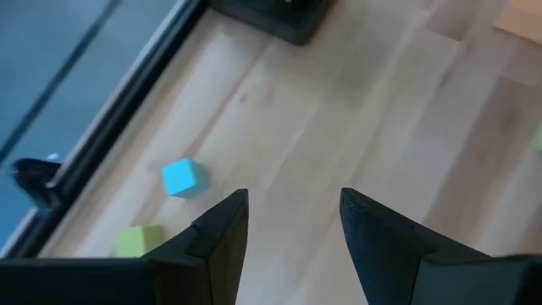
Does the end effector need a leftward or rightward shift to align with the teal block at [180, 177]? left
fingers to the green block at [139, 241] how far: 20.6cm
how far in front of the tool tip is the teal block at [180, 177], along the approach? 14.1cm
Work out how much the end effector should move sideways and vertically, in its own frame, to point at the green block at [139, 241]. left by 13.5cm and down by 10.7cm
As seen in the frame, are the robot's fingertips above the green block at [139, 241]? yes
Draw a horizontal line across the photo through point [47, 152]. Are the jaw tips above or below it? below
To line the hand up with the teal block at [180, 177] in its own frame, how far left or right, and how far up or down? left by 9.8cm and down by 5.4cm
